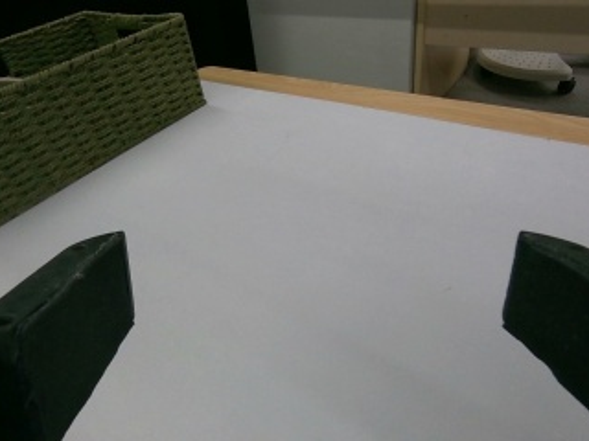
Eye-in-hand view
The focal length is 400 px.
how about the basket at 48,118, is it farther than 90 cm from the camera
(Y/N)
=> N.
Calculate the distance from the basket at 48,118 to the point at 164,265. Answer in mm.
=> 226
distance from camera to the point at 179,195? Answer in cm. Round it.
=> 41
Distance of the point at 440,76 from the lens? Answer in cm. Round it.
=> 167
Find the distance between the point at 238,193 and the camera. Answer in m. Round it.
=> 0.39
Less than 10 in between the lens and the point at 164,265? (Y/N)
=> N.
